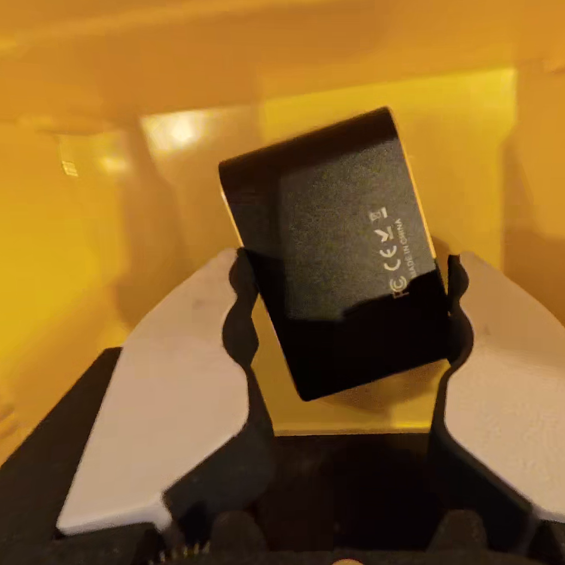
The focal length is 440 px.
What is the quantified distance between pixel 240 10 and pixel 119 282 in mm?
133

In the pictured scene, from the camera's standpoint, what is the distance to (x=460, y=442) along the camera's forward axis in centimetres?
6.6

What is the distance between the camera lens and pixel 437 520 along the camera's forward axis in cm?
16.1

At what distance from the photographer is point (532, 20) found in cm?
8.5

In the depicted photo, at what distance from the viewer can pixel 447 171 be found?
0.454ft

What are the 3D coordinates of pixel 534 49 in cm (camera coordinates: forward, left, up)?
(10.7, -6.7, 6.1)

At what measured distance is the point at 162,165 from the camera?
16.4 centimetres

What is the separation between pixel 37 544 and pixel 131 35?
7.9 centimetres

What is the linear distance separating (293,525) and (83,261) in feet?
0.428

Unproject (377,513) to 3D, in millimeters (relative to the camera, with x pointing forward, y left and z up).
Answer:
(169, -39, -92)

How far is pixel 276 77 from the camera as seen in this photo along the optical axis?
0.119 metres

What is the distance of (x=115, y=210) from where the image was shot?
17.4 cm

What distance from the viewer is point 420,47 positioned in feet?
0.327

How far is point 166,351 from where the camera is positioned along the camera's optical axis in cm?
9.3

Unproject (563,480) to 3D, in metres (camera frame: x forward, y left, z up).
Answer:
(0.059, -0.042, -0.029)
